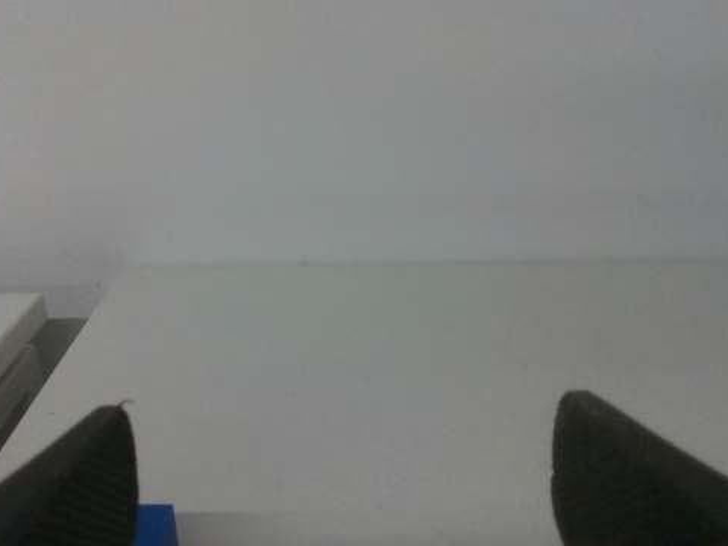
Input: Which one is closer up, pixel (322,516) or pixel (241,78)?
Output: Closer: pixel (322,516)
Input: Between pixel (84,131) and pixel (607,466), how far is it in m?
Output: Looks like 0.580 meters.
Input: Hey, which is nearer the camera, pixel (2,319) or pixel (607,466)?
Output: Closer: pixel (607,466)
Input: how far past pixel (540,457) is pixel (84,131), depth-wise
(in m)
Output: by 0.175 meters
